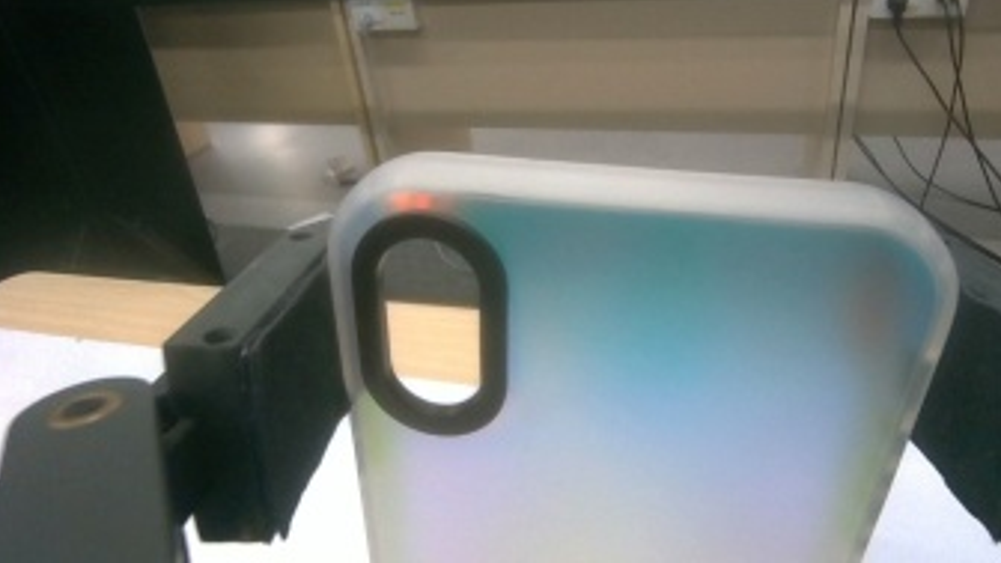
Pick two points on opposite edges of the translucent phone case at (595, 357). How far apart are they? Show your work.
Physical size: about 7.1 cm
Edge pixels: (341, 357), (939, 357)
Size in pixels = 939 - 341 = 598 px
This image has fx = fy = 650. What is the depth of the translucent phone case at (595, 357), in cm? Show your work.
Depth = focal length * physical size / size in pixels = 650 * 7.1 / 598 = 7.7 cm
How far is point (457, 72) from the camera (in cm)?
164.2
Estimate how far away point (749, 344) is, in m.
0.075
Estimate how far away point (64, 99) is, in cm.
129.1
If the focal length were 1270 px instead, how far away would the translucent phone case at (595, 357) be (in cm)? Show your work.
Depth = focal length * physical size / size in pixels = 1270 * 7.1 / 598 = 15.1 cm
